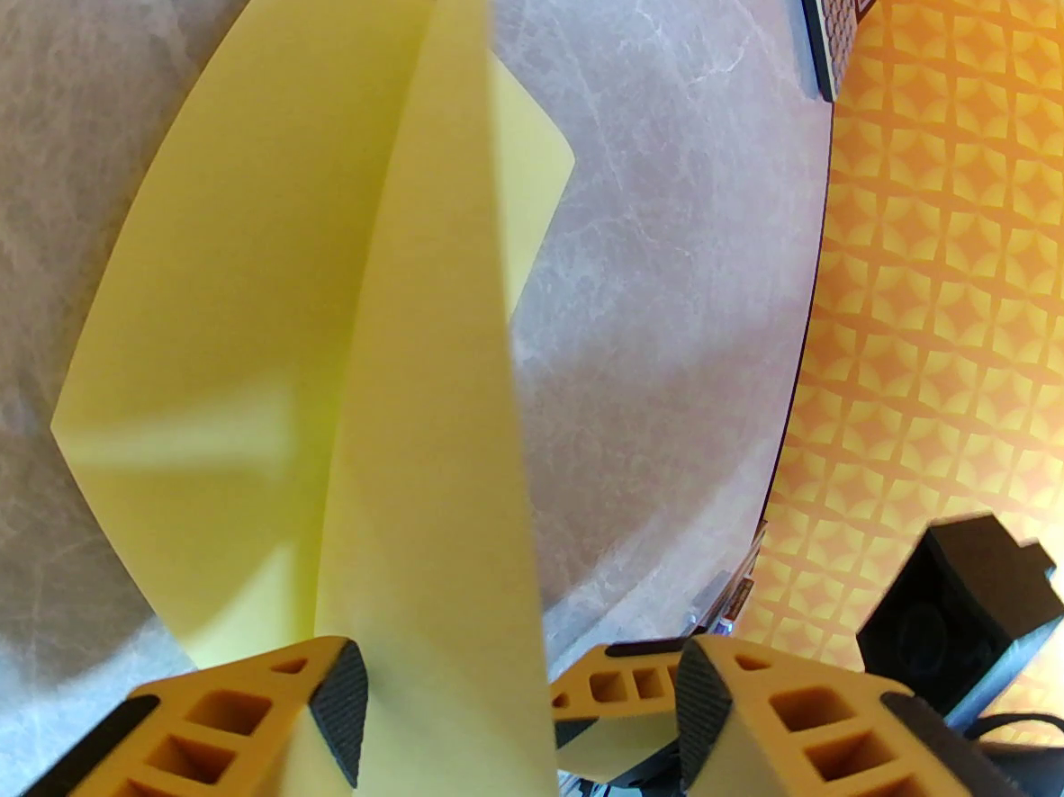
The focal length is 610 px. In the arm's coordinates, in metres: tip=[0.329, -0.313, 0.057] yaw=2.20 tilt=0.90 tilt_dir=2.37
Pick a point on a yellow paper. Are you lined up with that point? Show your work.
Yellow paper: at (195, 421)
Where the gripper would land, going straight down: (375, 580)
Gap right in the picture ≈ -0.018 m
Gap up in the picture ≈ 0.032 m
Picture right, in the arm's axes = (cos(yaw), sin(yaw)) = (cos(2.20), sin(2.20)) = (-0.589, 0.808)
Picture up, in the arm's axes = (-sin(yaw), cos(yaw)) = (-0.808, -0.589)
Move = gap right × picture right + gap up × picture up = -0.018 × (-0.589, 0.808) + 0.032 × (-0.808, -0.589) = (-0.015, -0.033) m
New position = tip + move = (0.329, -0.313) + (-0.015, -0.033) = (0.314, -0.346) m
Length of the move = √((-0.015)² + (-0.033)²) = 0.036 m
Lined up (within 0.02 m)? 0.036 ≥ 0.02, so no
